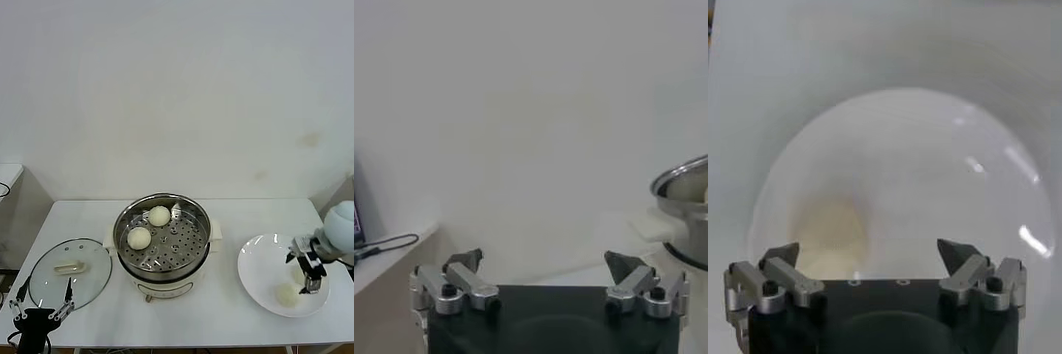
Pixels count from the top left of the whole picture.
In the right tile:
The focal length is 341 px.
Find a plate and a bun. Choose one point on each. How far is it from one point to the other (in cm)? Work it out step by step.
Plate: pixel (935, 149), depth ≈ 35.5 cm
Bun: pixel (830, 230), depth ≈ 34.6 cm
Difference across the image ≈ 13.7 cm
Depth difference = 35.5 - 34.6 = 0.9 cm
Straight-line distance = √(difference across the image² + depth difference²) = √(13.7² + 0.9²) = 13.7 cm
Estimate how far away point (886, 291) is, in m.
0.156
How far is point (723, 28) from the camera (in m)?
0.334
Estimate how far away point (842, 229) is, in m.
0.348
